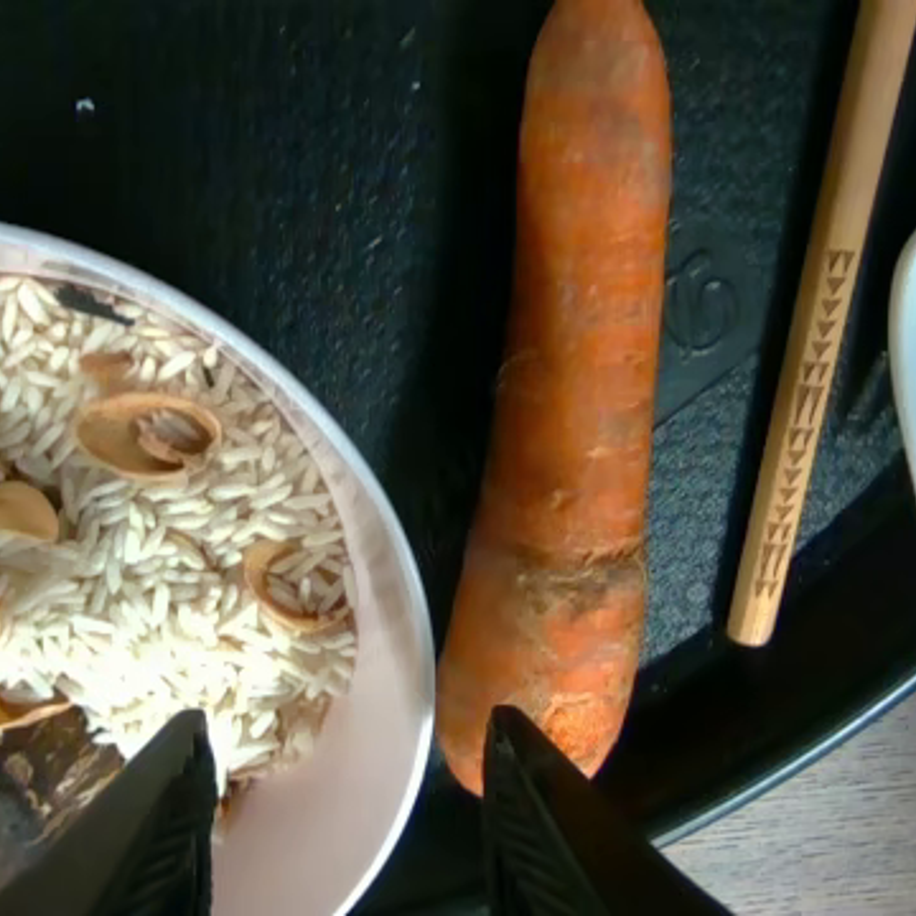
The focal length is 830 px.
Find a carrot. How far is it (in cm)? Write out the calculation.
Location: (571, 433)
Opposite edges: (496, 387), (652, 411)
Span in pixels = √((652 - 496)² + (411 - 387)²) = 158 px
Actual span ≈ 2.3 cm
Depth = focal length × actual span / span in pixels = 830 × 2.3 / 158 = 12.1 cm
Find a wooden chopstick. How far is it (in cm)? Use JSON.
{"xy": [812, 334], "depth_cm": 13.4}
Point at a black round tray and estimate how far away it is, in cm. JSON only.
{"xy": [306, 128], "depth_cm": 12.5}
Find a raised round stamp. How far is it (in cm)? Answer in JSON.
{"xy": [716, 304], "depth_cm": 13.7}
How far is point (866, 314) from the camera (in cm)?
13.9
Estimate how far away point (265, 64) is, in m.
0.121
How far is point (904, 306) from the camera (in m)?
0.134
